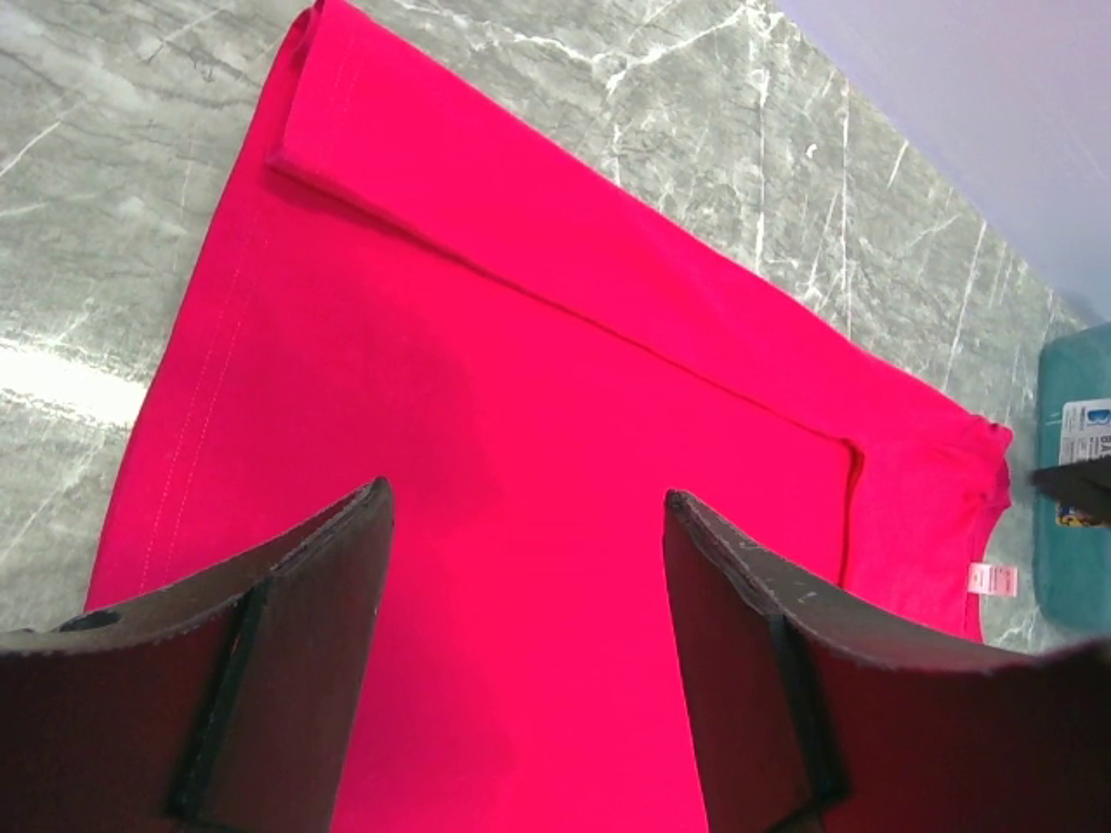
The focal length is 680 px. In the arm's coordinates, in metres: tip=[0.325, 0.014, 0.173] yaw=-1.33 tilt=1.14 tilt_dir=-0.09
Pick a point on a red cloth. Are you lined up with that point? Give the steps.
Red cloth: pixel (429, 304)
Where the gripper would land if lowered straight down: (318, 511)
Error right in the image ~ 0.043 m
Error up in the image ~ 0.096 m
Image right, in the arm's axes = (cos(yaw), sin(yaw)) = (cos(-1.33), sin(-1.33)) = (0.238, -0.971)
Image up, in the arm's axes = (-sin(yaw), cos(yaw)) = (0.971, 0.238)
Move = error right * image right + error up * image up = 0.043 * (0.238, -0.971) + 0.096 * (0.971, 0.238) = (0.103, -0.019) m
Target = tip + move = (0.325, 0.014) + (0.103, -0.019) = (0.428, -0.005) m
Length of the move = sqrt(0.103**2 + (-0.019)**2) = 0.105 m
Lined up (within 0.02 m)? 0.105 >= 0.02, so no
